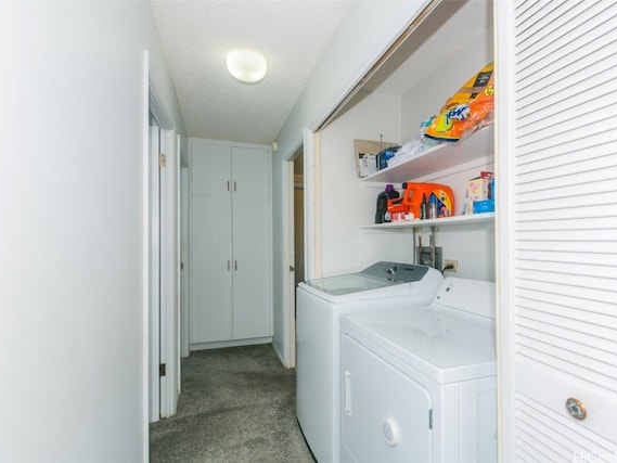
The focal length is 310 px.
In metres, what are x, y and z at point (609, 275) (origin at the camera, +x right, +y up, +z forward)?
(0.51, -0.08, 0.51)

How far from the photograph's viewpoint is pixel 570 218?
1.88ft

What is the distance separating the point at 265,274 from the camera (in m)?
3.70

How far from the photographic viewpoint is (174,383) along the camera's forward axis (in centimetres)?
232

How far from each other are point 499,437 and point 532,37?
2.97 ft

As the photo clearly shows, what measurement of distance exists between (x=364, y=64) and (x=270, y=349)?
3091mm

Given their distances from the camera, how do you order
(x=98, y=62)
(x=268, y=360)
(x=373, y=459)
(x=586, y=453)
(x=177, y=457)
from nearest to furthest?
(x=586, y=453), (x=98, y=62), (x=373, y=459), (x=177, y=457), (x=268, y=360)

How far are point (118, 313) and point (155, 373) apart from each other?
52.3 inches

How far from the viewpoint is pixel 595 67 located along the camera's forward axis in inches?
20.8

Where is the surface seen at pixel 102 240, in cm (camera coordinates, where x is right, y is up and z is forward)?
(-64, -3, 97)

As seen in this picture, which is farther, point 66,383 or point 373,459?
point 373,459

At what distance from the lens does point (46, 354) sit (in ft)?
2.21

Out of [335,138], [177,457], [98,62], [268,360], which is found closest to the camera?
[98,62]

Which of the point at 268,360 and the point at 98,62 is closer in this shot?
the point at 98,62

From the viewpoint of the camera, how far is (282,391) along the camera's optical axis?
256 cm

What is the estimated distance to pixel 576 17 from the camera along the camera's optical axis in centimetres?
56

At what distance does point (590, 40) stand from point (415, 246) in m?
1.79

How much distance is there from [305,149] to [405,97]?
0.91m

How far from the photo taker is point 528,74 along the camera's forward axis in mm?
650

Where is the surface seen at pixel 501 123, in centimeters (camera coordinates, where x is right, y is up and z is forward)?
(45, 25, 71)

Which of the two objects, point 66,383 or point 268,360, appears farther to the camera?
point 268,360

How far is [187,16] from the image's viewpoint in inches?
65.0

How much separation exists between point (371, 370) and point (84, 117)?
1.28 meters
